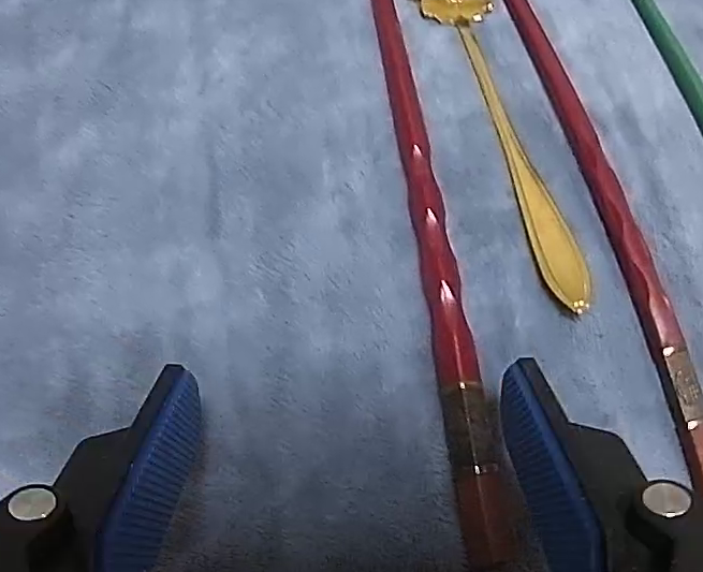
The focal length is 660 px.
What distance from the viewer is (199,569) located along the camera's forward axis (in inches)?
4.90

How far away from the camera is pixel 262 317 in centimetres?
14.6

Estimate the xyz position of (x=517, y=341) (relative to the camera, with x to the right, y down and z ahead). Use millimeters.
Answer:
(37, 13, 144)

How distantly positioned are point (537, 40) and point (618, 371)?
0.318 feet

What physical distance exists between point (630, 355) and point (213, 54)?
0.136 metres

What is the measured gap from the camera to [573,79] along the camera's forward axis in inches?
6.83

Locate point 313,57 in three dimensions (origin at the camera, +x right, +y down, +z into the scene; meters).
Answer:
(-0.010, -0.063, 0.175)

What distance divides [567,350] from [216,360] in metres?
0.078

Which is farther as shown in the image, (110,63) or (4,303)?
(110,63)

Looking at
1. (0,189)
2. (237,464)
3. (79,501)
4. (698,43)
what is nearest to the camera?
(79,501)

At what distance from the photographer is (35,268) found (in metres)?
0.149

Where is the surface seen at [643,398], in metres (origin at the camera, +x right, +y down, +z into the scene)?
(0.066, 0.027, 0.138)

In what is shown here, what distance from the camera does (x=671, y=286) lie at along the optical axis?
149 millimetres

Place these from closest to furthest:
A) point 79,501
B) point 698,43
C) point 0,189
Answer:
point 79,501, point 0,189, point 698,43

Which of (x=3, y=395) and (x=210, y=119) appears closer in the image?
(x=3, y=395)

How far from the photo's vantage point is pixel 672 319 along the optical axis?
143mm

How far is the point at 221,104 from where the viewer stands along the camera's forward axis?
0.169 metres

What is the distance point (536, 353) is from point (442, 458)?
31 mm

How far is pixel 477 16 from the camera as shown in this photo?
18.0 cm

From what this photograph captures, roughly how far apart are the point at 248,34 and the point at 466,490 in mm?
135

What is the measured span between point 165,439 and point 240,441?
1.30 inches

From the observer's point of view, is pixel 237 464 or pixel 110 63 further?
pixel 110 63

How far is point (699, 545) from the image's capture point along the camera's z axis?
0.227 feet
